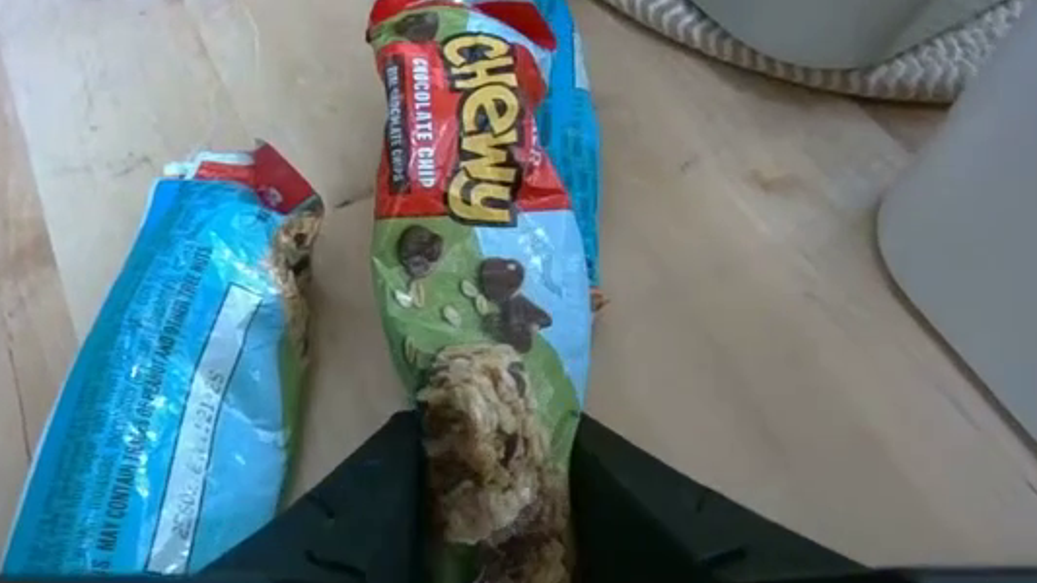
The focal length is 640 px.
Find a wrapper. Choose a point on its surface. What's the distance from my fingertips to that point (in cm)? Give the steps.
Where the fingertips would meet: pixel (502, 443), depth ~ 10.9 cm
Wrapper: pixel (174, 430), depth ~ 9.2 cm
Ahead = object depth - fingertip depth = 9.2 - 10.9 = -1.7 cm
Right of the fingertips ~ -4.9 cm
Down from the fingertips ~ -0.5 cm
Total distance = sqrt(ahead**2 + right**2 + down**2) = sqrt((-1.7)**2 + (-4.9)**2 + (-0.5)**2) = 5.2 cm
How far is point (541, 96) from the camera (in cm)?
10.5
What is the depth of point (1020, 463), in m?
0.11
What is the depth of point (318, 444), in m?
0.11
